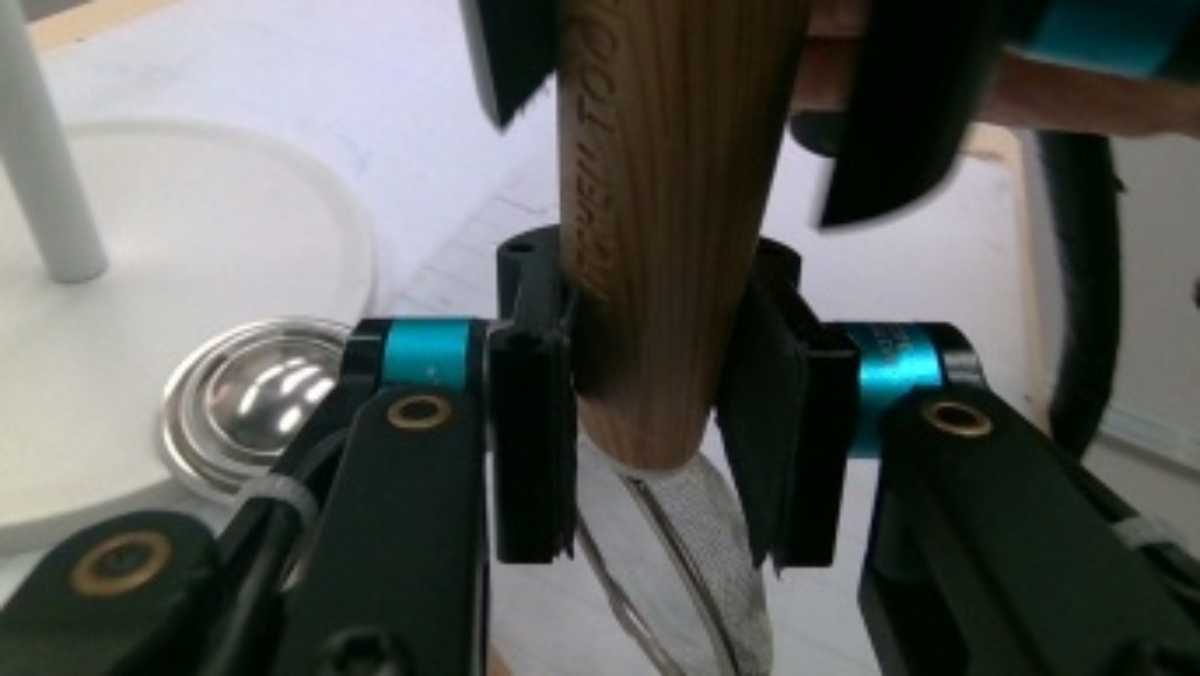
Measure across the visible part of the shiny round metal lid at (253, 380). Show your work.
True size ≈ 6.2 cm
Endpoints: (179, 470), (305, 319)
Size in the image = √((305 − 179)² + (470 − 319)²) = 197 px
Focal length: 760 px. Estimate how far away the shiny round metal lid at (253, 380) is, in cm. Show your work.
Distance = focal length × true size ÷ size in the image = 760 × 6.2 ÷ 197 = 23.9 cm
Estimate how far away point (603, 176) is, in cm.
8.3
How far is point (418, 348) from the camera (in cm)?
8.7
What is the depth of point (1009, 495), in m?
0.063
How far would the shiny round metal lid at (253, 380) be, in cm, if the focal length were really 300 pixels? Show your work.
Distance = focal length × true size ÷ size in the image = 300 × 6.2 ÷ 197 = 9.4 cm
